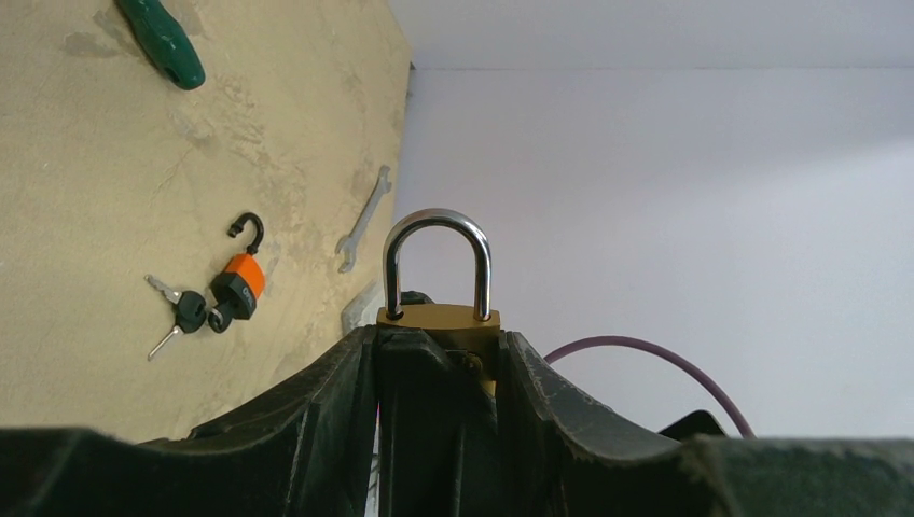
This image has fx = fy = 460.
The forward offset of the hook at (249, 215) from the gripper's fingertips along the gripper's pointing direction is 234 mm.
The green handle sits 293 mm from the gripper's fingertips.
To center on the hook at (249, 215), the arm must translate left.
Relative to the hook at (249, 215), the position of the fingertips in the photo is lower.
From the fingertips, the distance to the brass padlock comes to 18 mm.
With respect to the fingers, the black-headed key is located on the left.
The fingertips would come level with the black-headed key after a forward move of 132 mm.
